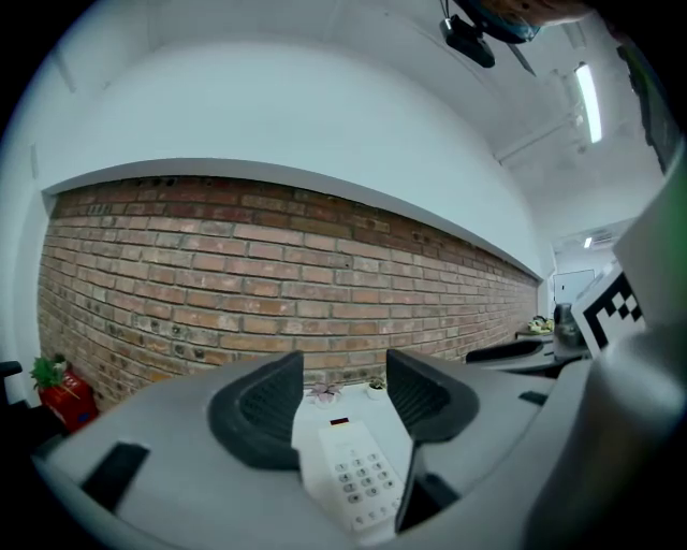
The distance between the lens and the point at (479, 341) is 0.81 m.
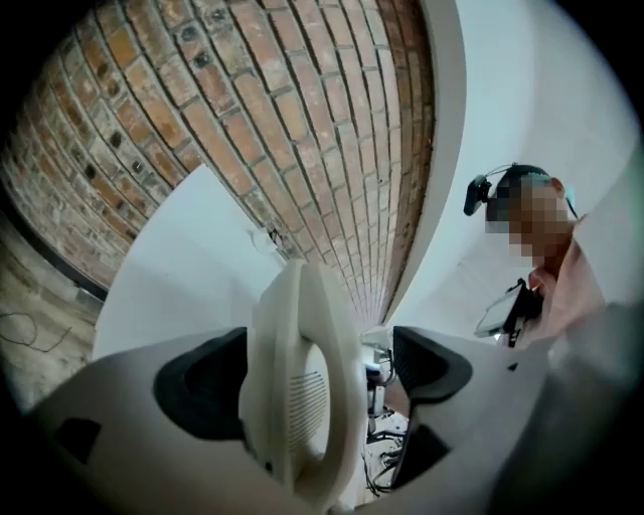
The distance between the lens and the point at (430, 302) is 2.99 m.
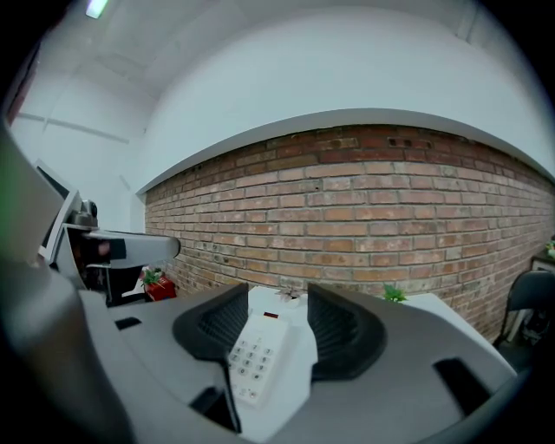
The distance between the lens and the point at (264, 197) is 0.58 m.
